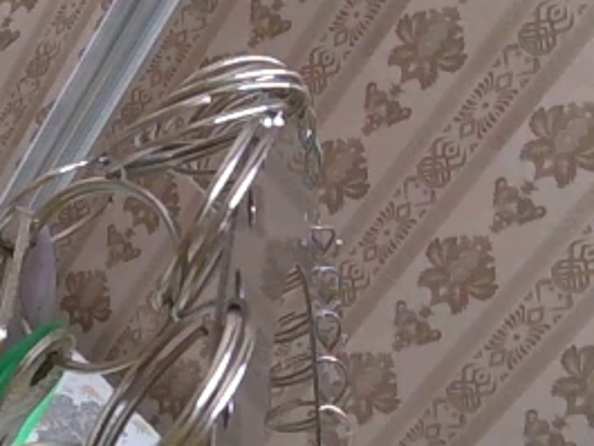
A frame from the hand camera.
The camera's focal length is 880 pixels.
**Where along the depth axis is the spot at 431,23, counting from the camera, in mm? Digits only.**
782

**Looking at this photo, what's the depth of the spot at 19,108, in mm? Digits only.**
844

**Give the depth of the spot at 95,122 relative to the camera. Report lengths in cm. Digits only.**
89.9

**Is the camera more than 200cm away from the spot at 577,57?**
No.

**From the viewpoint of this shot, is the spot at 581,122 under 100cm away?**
Yes.

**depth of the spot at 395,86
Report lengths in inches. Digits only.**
31.2

